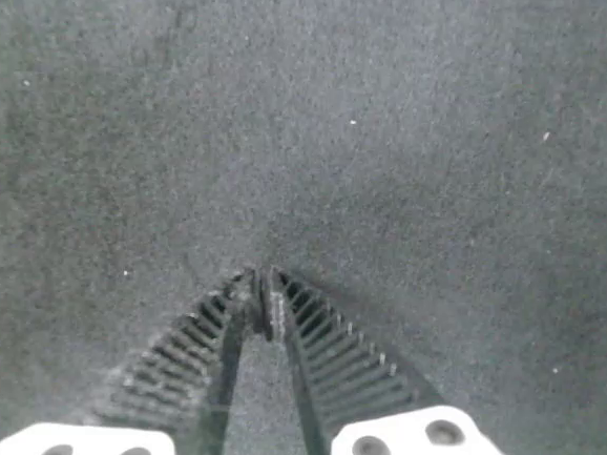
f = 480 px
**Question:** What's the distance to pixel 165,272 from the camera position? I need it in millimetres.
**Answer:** 126

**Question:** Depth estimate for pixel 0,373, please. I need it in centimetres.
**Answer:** 13.2

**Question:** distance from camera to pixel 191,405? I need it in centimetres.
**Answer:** 8.2

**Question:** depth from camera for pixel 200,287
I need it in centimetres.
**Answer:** 12.7

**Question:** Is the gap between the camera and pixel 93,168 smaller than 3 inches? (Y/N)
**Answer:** N

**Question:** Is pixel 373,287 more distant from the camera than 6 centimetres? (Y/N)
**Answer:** Y

